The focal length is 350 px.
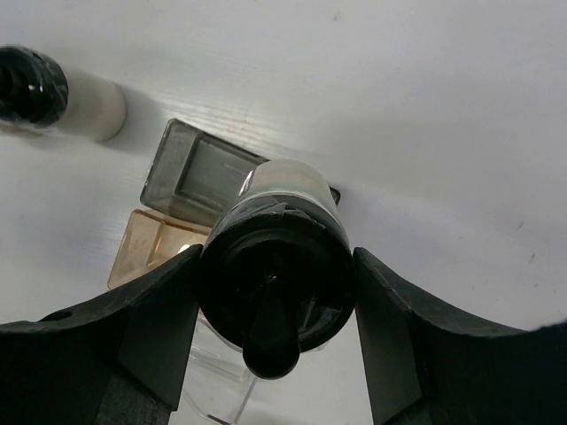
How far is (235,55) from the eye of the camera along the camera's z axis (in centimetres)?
34.5

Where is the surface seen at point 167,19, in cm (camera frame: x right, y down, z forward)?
(-12.3, -19.1, 34.4)

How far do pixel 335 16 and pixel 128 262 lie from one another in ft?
1.008

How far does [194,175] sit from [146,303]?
0.932 ft

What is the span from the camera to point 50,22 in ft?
1.151

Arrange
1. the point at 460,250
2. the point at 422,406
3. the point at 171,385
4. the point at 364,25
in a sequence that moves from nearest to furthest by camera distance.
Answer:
1. the point at 422,406
2. the point at 171,385
3. the point at 364,25
4. the point at 460,250

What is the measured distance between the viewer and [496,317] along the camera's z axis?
364 millimetres

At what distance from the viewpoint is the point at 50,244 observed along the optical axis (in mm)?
380

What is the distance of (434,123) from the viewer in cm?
34.3

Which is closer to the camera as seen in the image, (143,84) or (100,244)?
(143,84)

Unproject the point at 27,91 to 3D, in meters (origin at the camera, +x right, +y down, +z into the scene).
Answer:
(-0.183, -0.083, 0.240)

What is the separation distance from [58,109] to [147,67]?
0.120m

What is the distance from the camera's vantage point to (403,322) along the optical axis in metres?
0.076

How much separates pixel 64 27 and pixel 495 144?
0.451 m

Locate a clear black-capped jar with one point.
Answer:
[276, 274]

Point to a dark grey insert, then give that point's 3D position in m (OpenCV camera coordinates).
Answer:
(199, 168), at (-0.094, -0.043, 0.360)

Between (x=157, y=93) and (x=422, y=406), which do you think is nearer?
(x=422, y=406)

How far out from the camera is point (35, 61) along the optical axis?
0.249m

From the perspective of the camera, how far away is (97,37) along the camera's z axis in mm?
350
